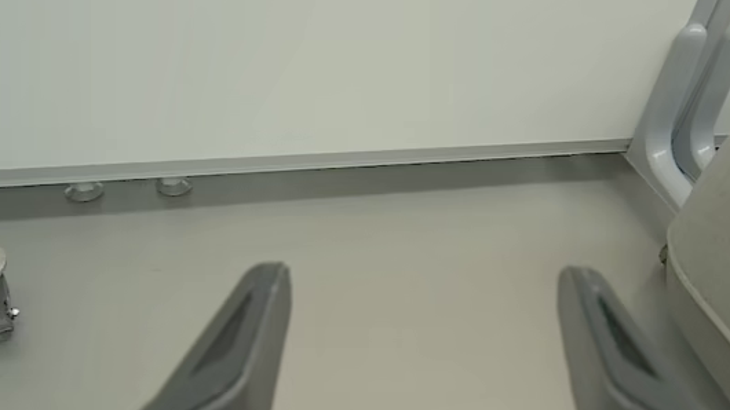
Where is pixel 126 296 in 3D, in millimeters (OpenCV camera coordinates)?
(-248, 96, 706)

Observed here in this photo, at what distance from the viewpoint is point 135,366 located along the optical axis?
0.636m

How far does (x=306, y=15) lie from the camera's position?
2.248 ft

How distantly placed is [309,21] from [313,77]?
61 mm

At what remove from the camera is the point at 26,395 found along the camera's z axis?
602mm

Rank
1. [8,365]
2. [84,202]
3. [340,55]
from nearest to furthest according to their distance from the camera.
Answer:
[8,365] → [340,55] → [84,202]

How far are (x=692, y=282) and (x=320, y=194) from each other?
453 mm

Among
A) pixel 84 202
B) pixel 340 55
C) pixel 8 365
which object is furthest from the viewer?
pixel 84 202

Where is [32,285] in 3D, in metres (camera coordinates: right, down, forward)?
(-0.345, 0.084, 0.708)

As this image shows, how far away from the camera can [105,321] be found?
2.221 feet

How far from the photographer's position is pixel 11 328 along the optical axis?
63.6 cm

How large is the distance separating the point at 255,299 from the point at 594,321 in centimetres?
5.4

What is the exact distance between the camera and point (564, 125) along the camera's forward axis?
84.1cm

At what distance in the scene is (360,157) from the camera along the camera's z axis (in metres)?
0.807

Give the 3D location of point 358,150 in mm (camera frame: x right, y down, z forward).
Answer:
(-6, -62, 798)

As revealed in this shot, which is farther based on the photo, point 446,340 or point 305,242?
point 305,242

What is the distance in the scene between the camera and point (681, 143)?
874 mm

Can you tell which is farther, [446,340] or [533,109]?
[533,109]

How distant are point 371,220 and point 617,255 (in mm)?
310

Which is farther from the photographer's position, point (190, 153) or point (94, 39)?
point (190, 153)

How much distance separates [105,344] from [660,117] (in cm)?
69.5

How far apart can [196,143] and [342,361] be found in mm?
283

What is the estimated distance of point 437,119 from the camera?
0.794 m
